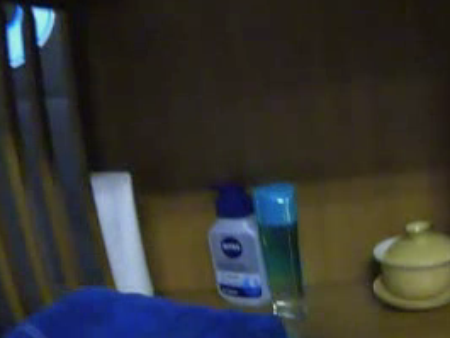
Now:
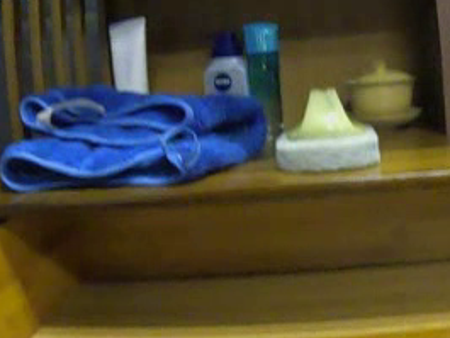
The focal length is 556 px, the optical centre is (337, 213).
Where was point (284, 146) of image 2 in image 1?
out of view
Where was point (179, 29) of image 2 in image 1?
[173, 166]
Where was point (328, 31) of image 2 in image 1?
[355, 170]
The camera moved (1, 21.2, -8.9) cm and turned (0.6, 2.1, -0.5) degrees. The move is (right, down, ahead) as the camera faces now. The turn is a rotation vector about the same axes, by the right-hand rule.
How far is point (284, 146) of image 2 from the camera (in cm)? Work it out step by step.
Same point in image 1: out of view, so can't triangulate
Depth by eye ≈ 38.3 cm
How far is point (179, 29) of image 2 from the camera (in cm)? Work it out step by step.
Same point in image 1: (173, 166)
Lens distortion: too large to triangulate
Depth by eye ≈ 64.2 cm
